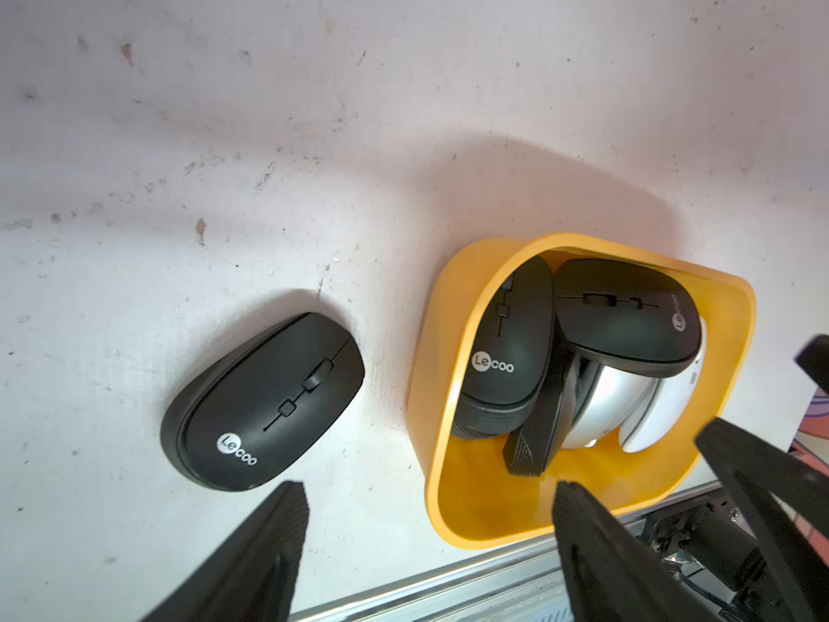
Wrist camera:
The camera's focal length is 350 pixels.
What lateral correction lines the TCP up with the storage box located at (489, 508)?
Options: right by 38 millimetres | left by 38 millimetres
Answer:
right by 38 millimetres
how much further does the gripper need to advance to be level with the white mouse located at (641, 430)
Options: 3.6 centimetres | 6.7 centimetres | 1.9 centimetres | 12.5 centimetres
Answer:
12.5 centimetres
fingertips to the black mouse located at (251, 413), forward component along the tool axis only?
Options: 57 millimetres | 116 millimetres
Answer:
57 millimetres
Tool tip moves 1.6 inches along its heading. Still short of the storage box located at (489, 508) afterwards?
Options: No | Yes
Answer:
Yes
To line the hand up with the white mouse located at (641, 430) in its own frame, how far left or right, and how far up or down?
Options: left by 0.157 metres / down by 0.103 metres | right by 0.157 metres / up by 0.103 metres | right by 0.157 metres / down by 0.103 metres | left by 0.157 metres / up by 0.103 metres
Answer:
right by 0.157 metres / down by 0.103 metres
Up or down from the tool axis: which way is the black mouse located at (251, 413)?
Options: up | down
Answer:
down
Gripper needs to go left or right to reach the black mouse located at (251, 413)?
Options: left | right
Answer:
left
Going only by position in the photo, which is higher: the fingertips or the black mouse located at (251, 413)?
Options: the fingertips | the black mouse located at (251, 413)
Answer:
the black mouse located at (251, 413)
